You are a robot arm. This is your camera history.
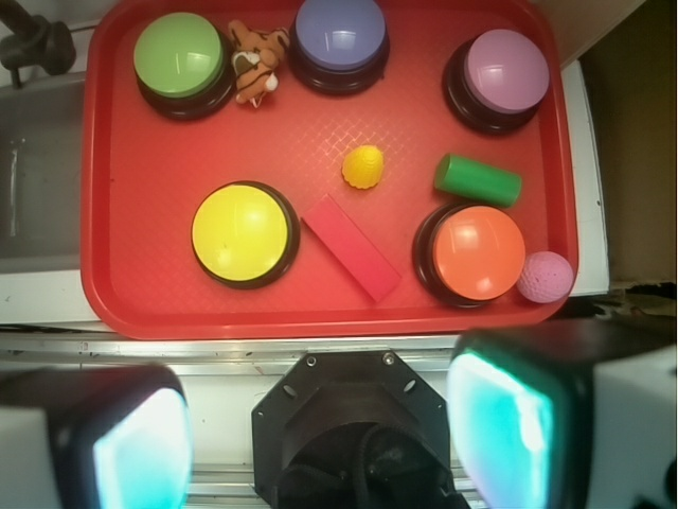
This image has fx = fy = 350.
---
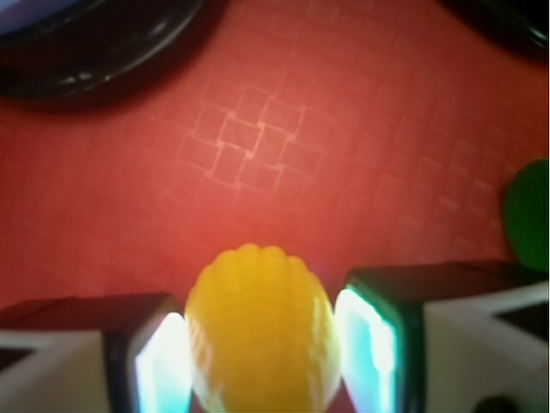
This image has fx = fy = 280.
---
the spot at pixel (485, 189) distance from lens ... 7.3cm.
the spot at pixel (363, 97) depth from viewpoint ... 7.4cm.
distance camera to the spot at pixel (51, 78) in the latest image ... 6.4cm.
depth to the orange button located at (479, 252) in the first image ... 25.7cm.
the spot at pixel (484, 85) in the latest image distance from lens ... 7.4cm.
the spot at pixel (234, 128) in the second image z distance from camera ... 7.3cm.
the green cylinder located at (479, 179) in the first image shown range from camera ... 26.9cm.
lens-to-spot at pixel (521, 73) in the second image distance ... 7.4cm.
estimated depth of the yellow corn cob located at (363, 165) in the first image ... 27.0cm.
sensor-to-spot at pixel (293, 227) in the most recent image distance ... 7.2cm.
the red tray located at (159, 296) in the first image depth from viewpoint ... 28.7cm.
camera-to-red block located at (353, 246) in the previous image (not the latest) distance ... 27.7cm.
